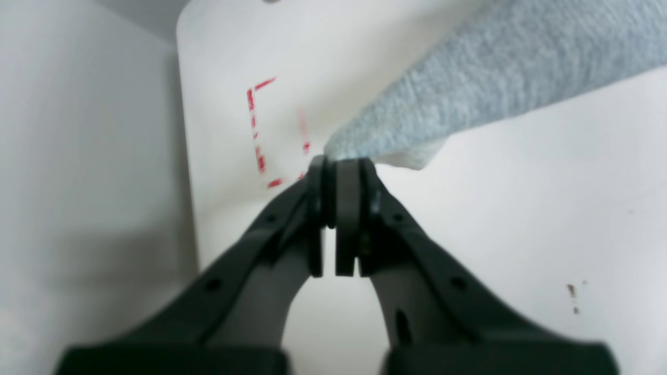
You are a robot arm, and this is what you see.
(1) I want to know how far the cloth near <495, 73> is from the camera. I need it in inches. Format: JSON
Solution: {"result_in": 5.6}
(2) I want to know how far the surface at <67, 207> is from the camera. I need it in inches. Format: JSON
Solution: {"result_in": 17.4}
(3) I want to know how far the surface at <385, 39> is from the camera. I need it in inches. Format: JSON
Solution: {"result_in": 13.5}
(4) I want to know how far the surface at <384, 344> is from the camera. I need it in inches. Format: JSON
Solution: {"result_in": 11.8}
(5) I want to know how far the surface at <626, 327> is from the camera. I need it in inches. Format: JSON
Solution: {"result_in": 8.3}
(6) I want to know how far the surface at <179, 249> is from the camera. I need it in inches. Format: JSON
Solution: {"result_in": 21.8}
